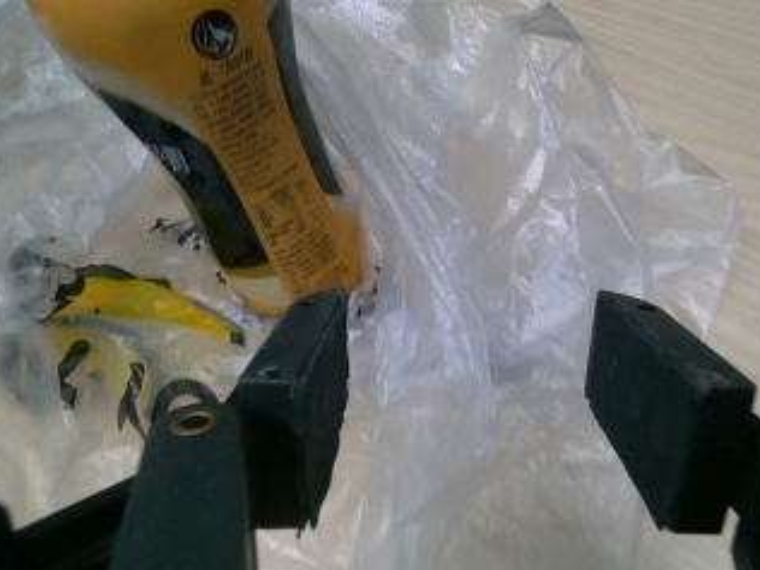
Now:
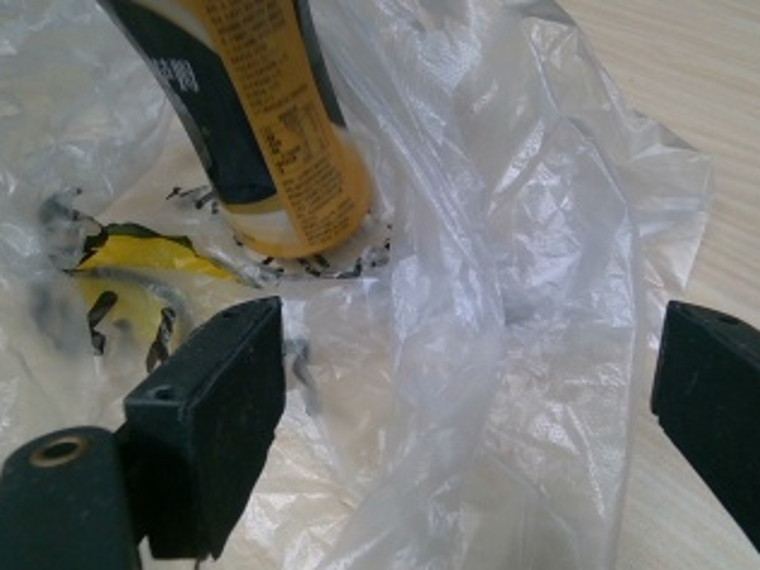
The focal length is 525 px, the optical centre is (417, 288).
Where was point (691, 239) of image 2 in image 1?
[714, 275]
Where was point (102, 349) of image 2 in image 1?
[73, 402]
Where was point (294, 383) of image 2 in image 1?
hidden
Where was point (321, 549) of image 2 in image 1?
out of view
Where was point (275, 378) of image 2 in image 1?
on the gripper
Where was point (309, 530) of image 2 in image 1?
out of view
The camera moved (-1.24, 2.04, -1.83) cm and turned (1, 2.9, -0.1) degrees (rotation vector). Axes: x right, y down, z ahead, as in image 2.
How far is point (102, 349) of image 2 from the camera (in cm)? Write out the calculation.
Match in image 1: (73, 402)
Lens distortion: small
Without the rotation = (73, 402) rotated by (-1, -2.9, 0.1) degrees = (32, 415)
Parallax in x = 32 − 102 = -70 px
Pixels from centre = 32 − 417 = -385 px
Depth = (focal length × move right − pixels from centre × move ahead) ÷ parallax = (525 × (-1.24) − (-385) × (-1.83)) ÷ (-70) = (-651 − 704.55) ÷ (-70) = -1355.55 ÷ (-70) = 19.4 cm
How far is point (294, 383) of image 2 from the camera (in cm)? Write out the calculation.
Match in image 1: hidden, so can't triangulate
Estimated depth ≈ 18.6 cm
